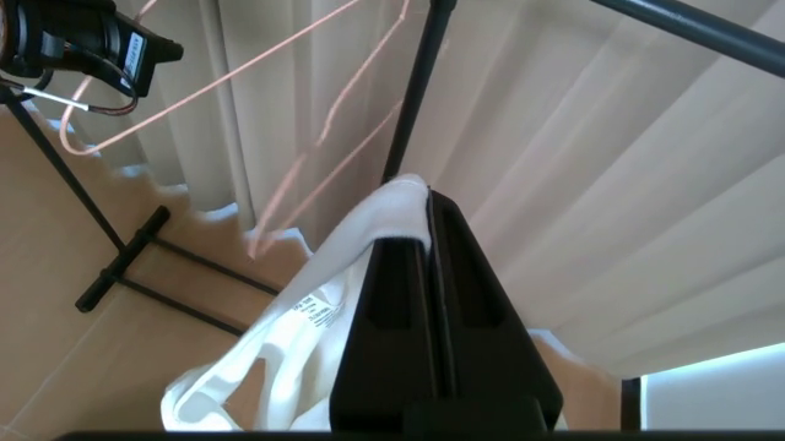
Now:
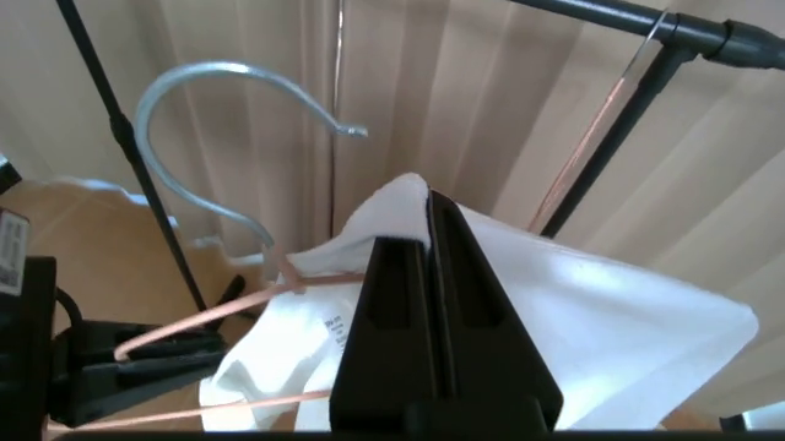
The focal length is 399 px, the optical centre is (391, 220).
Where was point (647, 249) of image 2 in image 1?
[549, 209]
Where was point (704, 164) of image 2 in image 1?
[597, 121]
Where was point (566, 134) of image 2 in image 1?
[461, 75]
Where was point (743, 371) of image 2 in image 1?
[644, 339]
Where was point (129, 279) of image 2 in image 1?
[48, 200]
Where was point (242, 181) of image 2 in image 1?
[155, 106]
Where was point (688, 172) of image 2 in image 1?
[582, 128]
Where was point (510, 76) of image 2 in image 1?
[395, 2]
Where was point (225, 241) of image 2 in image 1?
[152, 169]
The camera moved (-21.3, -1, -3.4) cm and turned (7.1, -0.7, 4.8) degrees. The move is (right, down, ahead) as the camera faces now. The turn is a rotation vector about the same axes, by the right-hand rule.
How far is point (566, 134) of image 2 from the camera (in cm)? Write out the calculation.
Same point in image 1: (461, 75)
Lens distortion: small
With the camera's turn undone = (461, 75) rotated by (-7.1, 0.7, -4.8) degrees = (453, 123)
Disparity in x = 453 - 566 = -113 px
Pixels from centre = 453 - 391 = 62 px
Depth = (focal length * move right - pixels from centre * move ahead) / disparity = (399 * (-21.3) - 62 * (-3.4)) / (-113) = (-8498.7 - (-210.8)) / (-113) = -8287.9 / (-113) = 73.3 cm
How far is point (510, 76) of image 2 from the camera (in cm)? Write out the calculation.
Same point in image 1: (395, 2)
Lens distortion: small
With the camera's turn undone = (395, 2) rotated by (-7.1, 0.7, -4.8) degrees = (384, 63)
Disparity in x = 384 - 510 = -126 px
Pixels from centre = 384 - 391 = -7 px
Depth = (focal length * move right - pixels from centre * move ahead) / disparity = (399 * (-21.3) - (-7) * (-3.4)) / (-126) = (-8498.7 - 23.8) / (-126) = -8522.5 / (-126) = 67.6 cm
